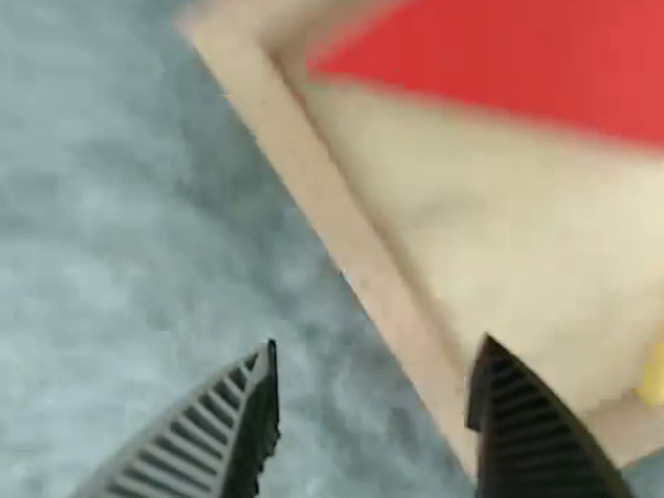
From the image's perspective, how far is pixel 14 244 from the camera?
0.135m

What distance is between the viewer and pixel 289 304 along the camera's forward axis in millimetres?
137

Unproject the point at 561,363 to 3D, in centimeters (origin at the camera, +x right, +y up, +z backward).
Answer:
(5.0, -2.5, -13.6)

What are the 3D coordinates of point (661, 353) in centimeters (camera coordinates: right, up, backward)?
(7.0, -2.2, -13.3)

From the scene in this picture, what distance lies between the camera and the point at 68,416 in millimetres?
148

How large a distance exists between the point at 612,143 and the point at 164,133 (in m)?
0.085

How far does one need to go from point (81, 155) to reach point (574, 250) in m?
0.100

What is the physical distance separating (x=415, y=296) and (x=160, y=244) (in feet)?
0.177

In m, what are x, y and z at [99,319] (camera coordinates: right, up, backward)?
(-0.051, -0.015, -0.140)

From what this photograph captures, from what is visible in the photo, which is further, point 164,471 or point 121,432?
point 121,432

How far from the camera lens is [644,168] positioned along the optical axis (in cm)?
12.1

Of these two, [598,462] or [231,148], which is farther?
[231,148]

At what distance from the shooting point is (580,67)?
114 millimetres

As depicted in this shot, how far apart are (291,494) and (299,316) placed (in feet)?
0.156

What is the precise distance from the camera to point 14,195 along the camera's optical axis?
0.430ft

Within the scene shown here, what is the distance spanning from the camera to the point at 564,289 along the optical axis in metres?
0.130

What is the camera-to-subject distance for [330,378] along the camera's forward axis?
14.3 centimetres

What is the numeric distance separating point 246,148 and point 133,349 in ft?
0.172

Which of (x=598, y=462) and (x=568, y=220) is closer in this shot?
(x=598, y=462)

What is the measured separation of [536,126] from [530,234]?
0.070 ft

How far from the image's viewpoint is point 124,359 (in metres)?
0.143

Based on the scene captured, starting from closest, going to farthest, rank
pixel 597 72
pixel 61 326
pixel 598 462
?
pixel 598 462 < pixel 597 72 < pixel 61 326

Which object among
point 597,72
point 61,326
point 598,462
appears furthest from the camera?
point 61,326
